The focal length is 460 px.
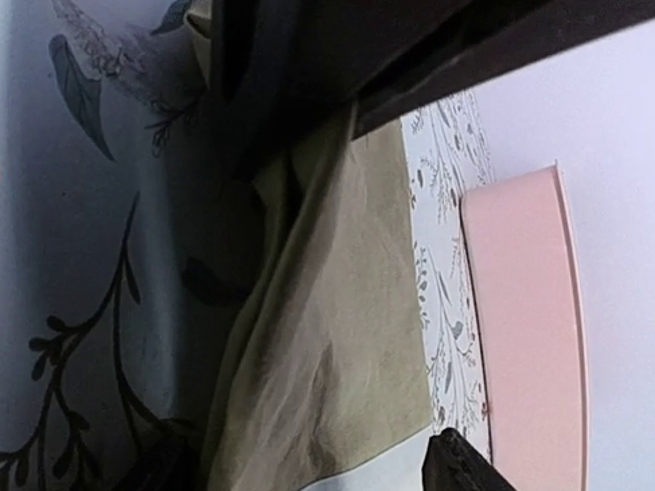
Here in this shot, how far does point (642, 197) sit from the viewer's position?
1.493 ft

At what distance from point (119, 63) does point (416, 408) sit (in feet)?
0.65

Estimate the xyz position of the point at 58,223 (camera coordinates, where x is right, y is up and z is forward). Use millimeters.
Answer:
(-54, 4, 81)

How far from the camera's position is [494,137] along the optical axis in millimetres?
537

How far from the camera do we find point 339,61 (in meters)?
0.04

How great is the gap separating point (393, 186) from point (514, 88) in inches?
15.45

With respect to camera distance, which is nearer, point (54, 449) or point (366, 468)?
point (54, 449)

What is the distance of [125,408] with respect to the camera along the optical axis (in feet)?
0.29

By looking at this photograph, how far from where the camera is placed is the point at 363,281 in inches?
7.21

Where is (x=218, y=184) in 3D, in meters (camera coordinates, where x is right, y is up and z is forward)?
(-0.030, 0.017, 0.125)

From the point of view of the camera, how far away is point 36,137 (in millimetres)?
78

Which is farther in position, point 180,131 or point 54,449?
point 180,131

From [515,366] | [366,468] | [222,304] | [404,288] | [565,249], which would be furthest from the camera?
[515,366]

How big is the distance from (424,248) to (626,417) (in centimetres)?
45.0

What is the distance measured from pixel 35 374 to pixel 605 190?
56.7 centimetres

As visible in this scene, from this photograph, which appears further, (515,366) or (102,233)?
(515,366)

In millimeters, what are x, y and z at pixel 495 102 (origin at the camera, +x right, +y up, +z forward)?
(213, 176, 531)

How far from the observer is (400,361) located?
205mm

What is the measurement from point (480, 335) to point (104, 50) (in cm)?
32.9

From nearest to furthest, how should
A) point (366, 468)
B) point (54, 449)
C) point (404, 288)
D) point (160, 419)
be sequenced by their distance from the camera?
point (54, 449), point (160, 419), point (366, 468), point (404, 288)

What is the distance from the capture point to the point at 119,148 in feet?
0.32

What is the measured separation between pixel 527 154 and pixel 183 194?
505mm

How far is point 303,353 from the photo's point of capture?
0.14m
